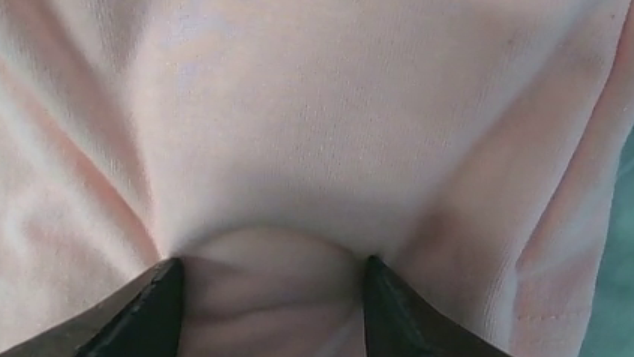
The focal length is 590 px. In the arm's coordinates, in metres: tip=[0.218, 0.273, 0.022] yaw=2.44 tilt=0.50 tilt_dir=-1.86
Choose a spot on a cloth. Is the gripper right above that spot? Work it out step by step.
Cloth: at (272, 68)
Spot straight below the gripper: (271, 276)
Gap right in the image ≈ 0.000 m
Gap up in the image ≈ 0.052 m
Image right, in the arm's axes = (cos(yaw), sin(yaw)) = (cos(2.44), sin(2.44)) = (-0.764, 0.645)
Image up, in the arm's axes = (-sin(yaw), cos(yaw)) = (-0.645, -0.764)
Move = gap right × image right + gap up × image up = 0.000 × (-0.764, 0.645) + 0.052 × (-0.645, -0.764) = (-0.034, -0.040) m
Goal = tip + move = (0.218, 0.273) + (-0.034, -0.040) = (0.184, 0.233) m
Length of the move = √((-0.034)² + (-0.040)²) = 0.052 m
Lined up (within 0.02 m)? 0.052 ≥ 0.02, so no
